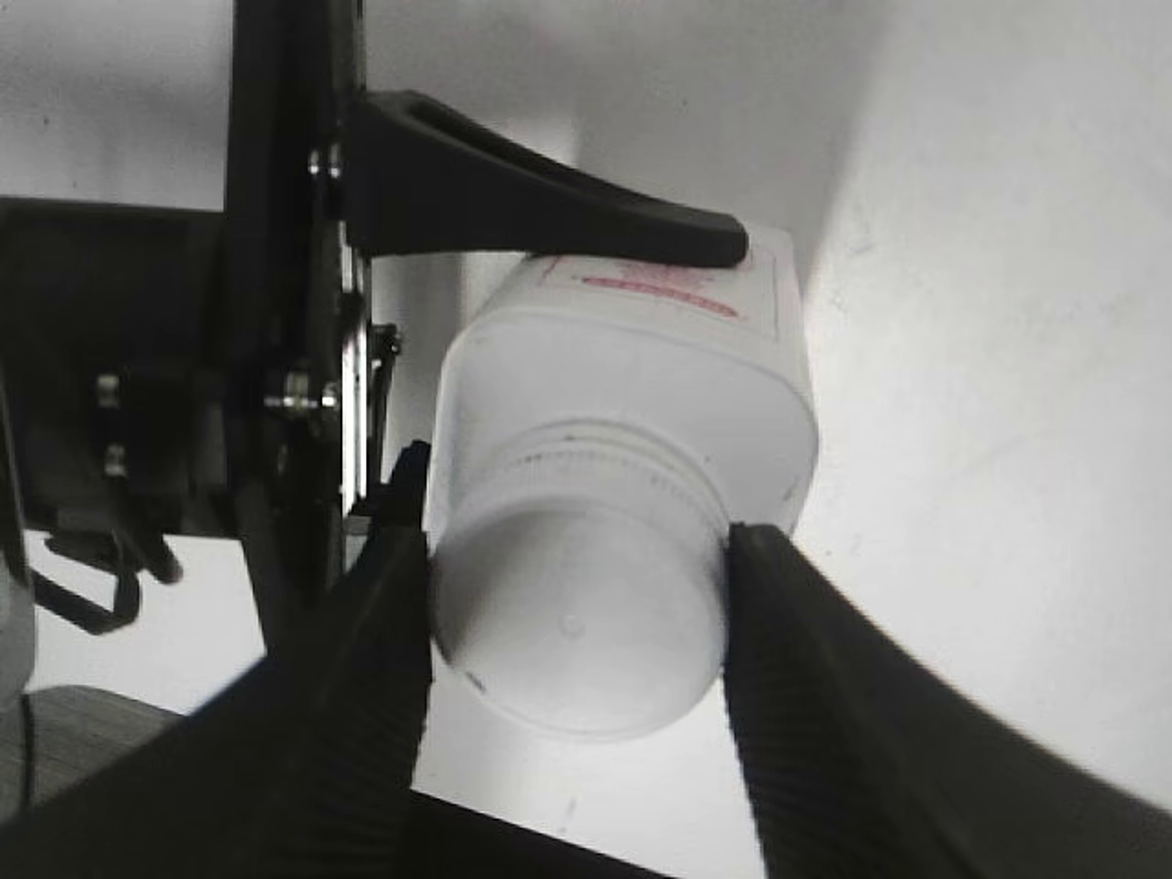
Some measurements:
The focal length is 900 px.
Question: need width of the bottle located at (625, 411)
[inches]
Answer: 2.3 in

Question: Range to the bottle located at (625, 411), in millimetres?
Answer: 132 mm

